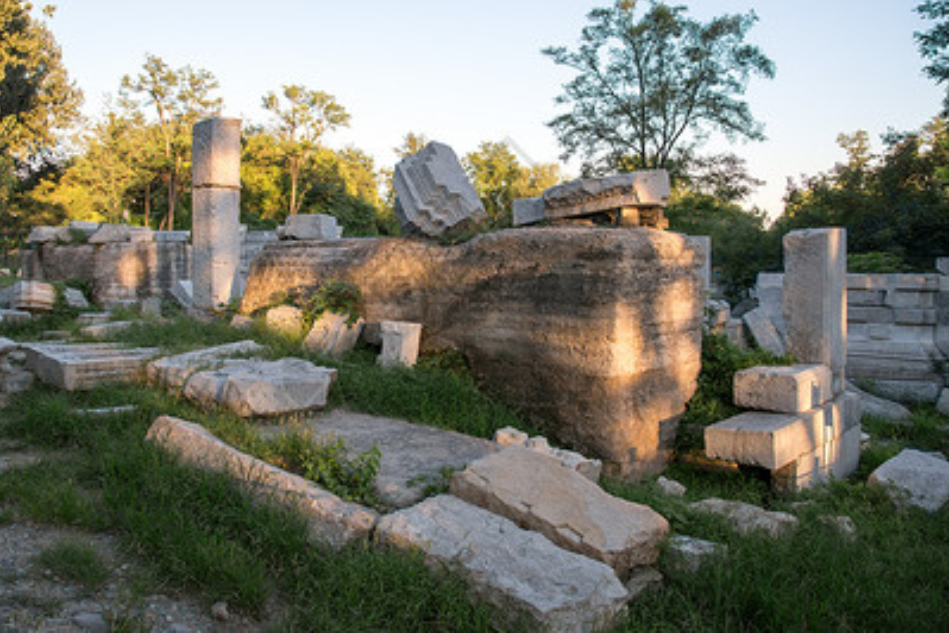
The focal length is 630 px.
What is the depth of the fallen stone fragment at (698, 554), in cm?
307.8
